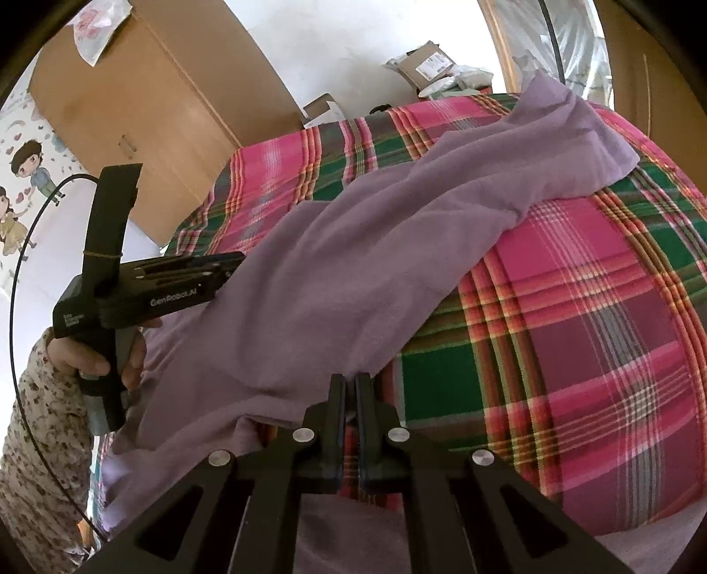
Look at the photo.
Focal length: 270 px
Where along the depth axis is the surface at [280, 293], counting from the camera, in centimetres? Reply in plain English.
The surface at [280, 293] sits 18.4 cm from the camera.
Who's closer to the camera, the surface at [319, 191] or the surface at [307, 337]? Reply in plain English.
Of the surface at [319, 191] and the surface at [307, 337], nearest the camera position is the surface at [307, 337].
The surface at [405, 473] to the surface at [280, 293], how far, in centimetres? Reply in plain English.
The surface at [405, 473] and the surface at [280, 293] are 14.6 cm apart.
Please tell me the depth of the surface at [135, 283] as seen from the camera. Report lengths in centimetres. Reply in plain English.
Relative to the camera, the surface at [135, 283] sits at a depth of 13.4 cm.
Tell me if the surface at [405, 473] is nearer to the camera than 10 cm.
Yep
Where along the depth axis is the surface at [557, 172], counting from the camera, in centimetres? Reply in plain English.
The camera's distance to the surface at [557, 172] comes out to 13.4 cm.
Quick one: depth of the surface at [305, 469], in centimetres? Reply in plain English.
The camera is separated from the surface at [305, 469] by 6.8 cm.
